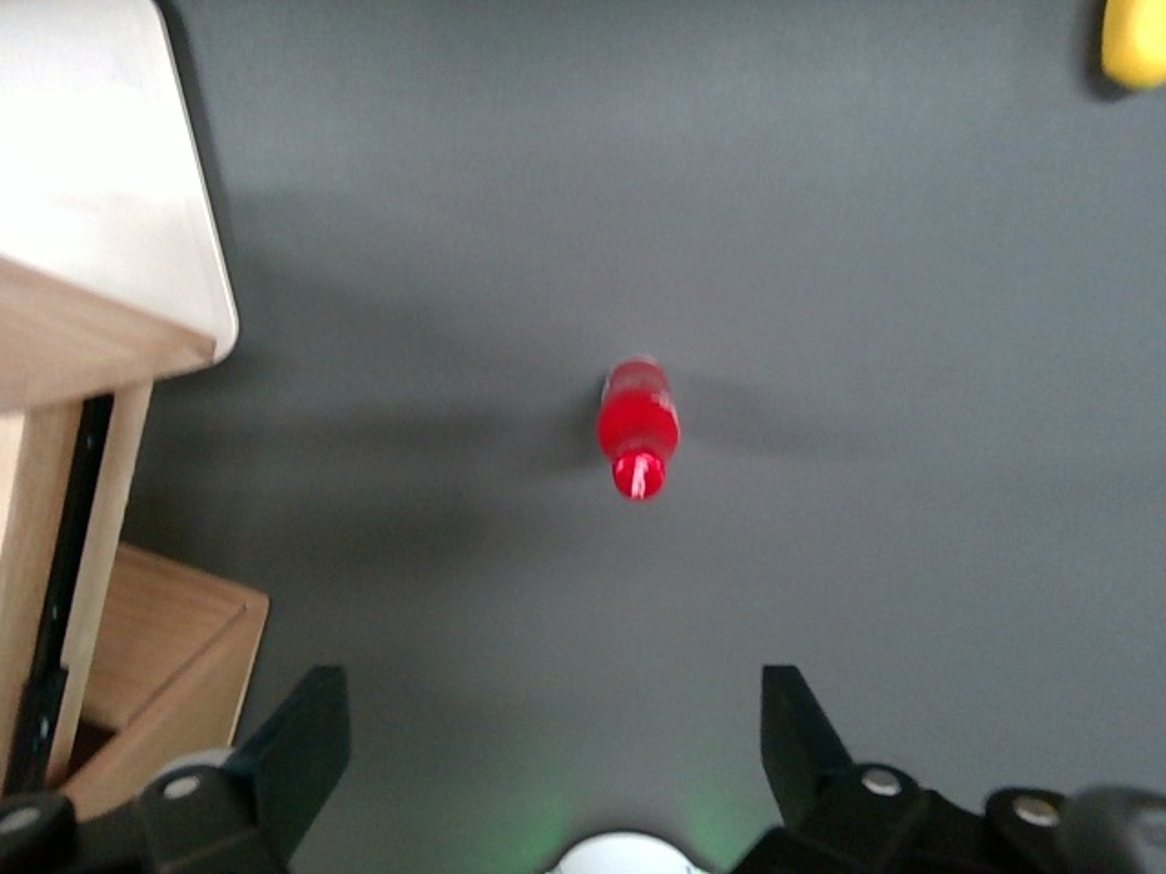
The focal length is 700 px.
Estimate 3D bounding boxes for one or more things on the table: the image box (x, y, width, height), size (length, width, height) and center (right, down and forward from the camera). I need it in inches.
- red bottle: [598, 357, 82, 144]; [1.7, 1.7, 7.5]; [1.4, -0.8, 18.0] in

